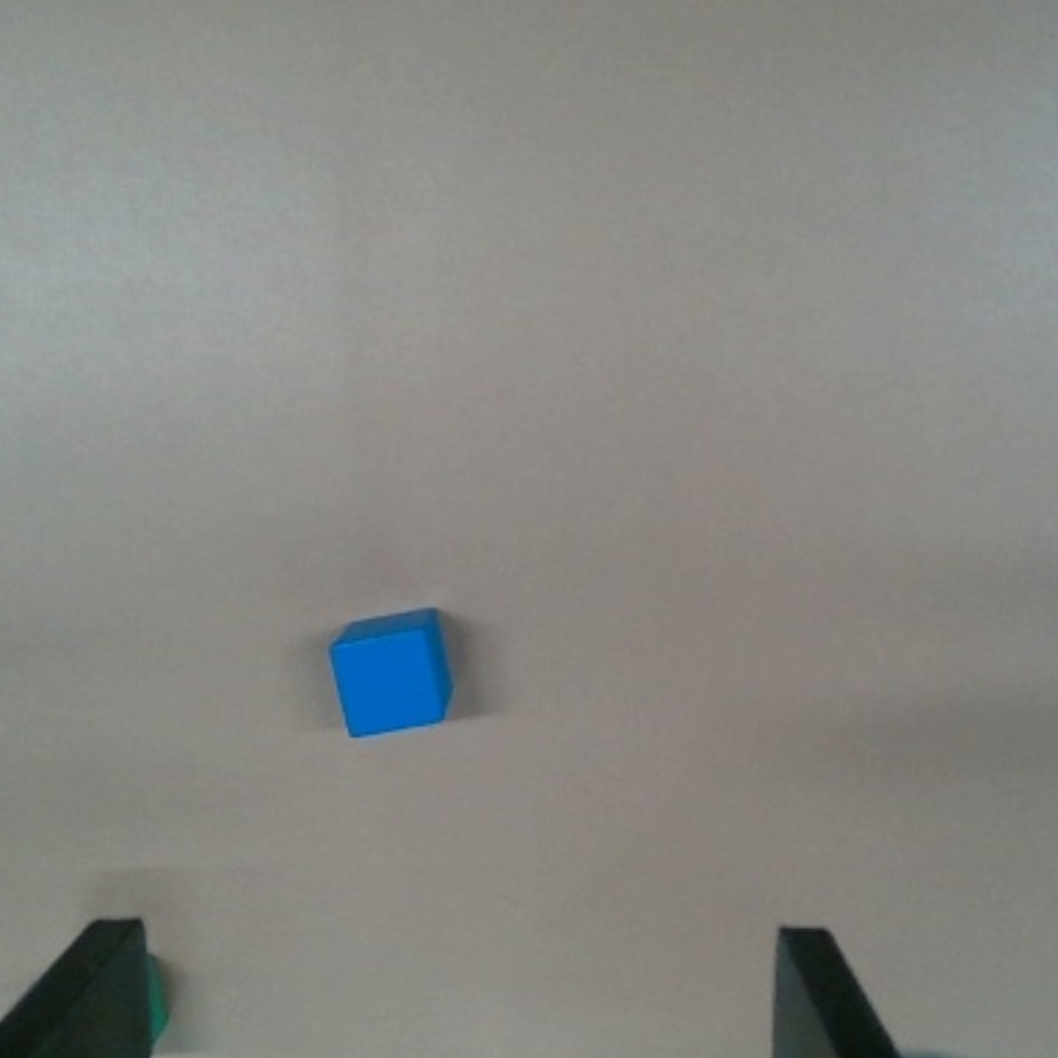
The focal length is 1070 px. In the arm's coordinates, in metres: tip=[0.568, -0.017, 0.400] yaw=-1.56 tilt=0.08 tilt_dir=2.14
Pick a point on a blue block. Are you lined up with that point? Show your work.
Blue block: pixel (390, 669)
Going straight down, the gripper lands at: (566, 557)
Offset right in the picture: about -0.086 m
Offset up in the picture: about -0.048 m
Picture right, in the arm's axes = (cos(yaw), sin(yaw)) = (cos(-1.56), sin(-1.56)) = (0.011, -1.000)
Picture up, in the arm's axes = (-sin(yaw), cos(yaw)) = (1.000, 0.011)
Move = offset right * picture right + offset up * picture up = -0.086 * (0.011, -1.000) + (-0.048) * (1.000, 0.011) = (-0.049, 0.085) m
Goal = tip + move = (0.568, -0.017) + (-0.049, 0.085) = (0.519, 0.068) m
Distance to move = sqrt((-0.049)^2 + 0.085^2) = 0.098 m
Lined up (within 0.02 m)? 0.098 >= 0.02, so no
